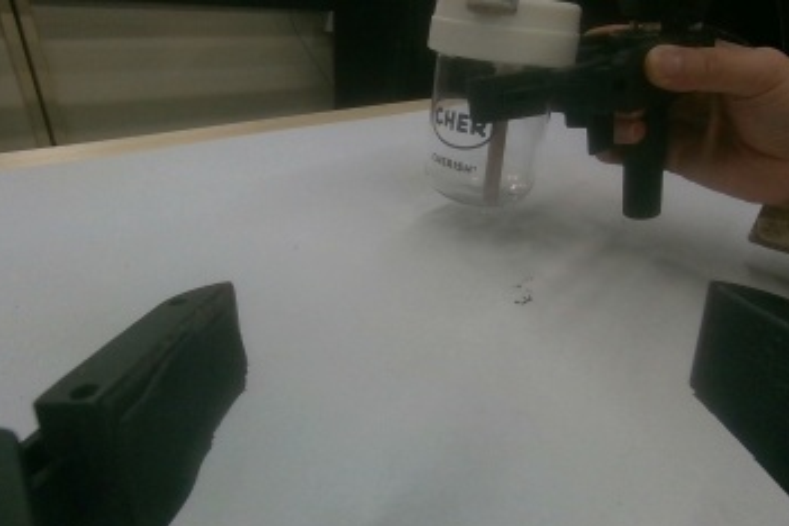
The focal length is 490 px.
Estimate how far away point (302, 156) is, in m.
0.411
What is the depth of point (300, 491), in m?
0.157
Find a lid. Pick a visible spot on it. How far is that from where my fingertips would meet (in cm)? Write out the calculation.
Where the fingertips would meet: pixel (459, 302), depth ≈ 11.4 cm
Lid: pixel (524, 37), depth ≈ 24.1 cm
Forward = object depth - fingertip depth = 24.1 - 11.4 = 12.7 cm
Right of the fingertips ≈ 4.3 cm
Down from the fingertips ≈ -12.3 cm
Distance = √(forward² + right² + down²) = √(12.7² + 4.3² + (-12.3)²) = 18.2 cm
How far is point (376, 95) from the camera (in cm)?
149.5
